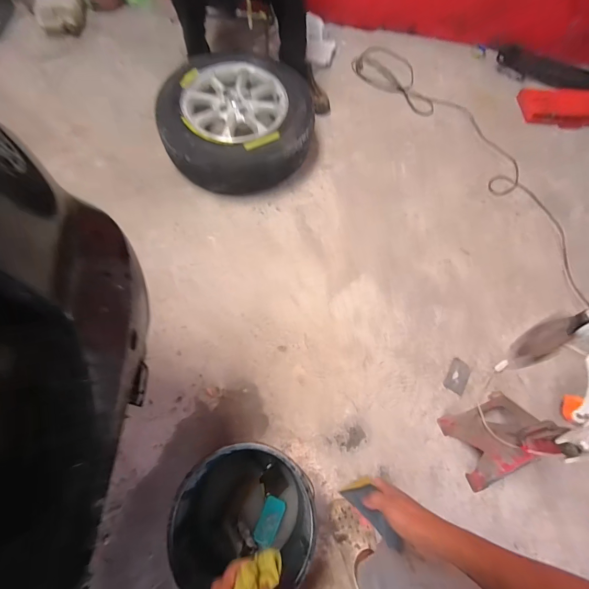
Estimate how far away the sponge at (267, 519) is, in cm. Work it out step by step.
Edges: (278, 497), (259, 549)
Actual size ≈ 14.3 cm
Size in the image = sqrt((278 - 259)^2 + (549 - 497)^2) = 55 px
Focal length ≈ 340 px
Distance from the camera = focal length * actual size / size in the image = 340 * 14.3 / 55 = 88.4 cm
